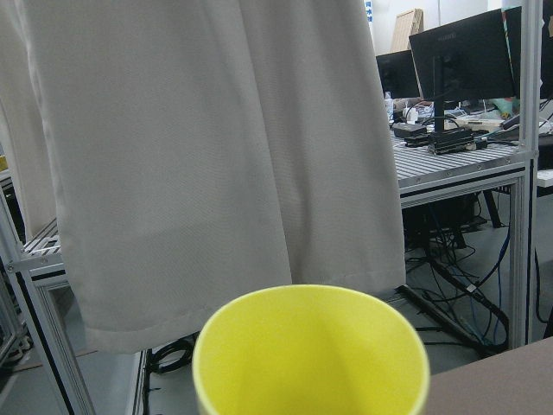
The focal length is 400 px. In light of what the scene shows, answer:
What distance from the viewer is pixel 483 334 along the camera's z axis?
146.7 cm

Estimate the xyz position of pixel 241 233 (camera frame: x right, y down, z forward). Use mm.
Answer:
(-71, 50, 810)

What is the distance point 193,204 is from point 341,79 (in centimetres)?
38.5

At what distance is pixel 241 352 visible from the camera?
0.149m

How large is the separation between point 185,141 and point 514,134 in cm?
90.5

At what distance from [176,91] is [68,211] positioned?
298 mm

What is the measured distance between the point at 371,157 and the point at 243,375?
73.5 centimetres

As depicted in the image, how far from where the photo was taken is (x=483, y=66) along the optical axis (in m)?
1.528

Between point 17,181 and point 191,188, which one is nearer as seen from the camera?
point 191,188

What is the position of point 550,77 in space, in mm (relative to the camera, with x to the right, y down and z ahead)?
(919, -442, 1336)

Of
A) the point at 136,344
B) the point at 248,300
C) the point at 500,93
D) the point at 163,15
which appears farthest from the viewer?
the point at 500,93

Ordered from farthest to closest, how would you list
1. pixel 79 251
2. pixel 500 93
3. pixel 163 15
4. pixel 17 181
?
pixel 500 93, pixel 17 181, pixel 79 251, pixel 163 15

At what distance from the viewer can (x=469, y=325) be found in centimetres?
152.9

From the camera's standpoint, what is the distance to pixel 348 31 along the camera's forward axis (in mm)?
751

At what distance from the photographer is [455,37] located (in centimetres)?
159.7

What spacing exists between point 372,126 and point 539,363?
1.948 feet

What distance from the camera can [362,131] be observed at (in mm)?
818

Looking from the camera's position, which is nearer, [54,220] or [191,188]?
[191,188]

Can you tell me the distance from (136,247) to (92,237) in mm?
80

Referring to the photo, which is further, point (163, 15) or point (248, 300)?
point (163, 15)

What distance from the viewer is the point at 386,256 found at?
2.942 feet

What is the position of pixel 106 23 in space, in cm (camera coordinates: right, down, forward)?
(-29.5, -32.2, 69.5)

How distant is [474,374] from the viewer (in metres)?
0.283
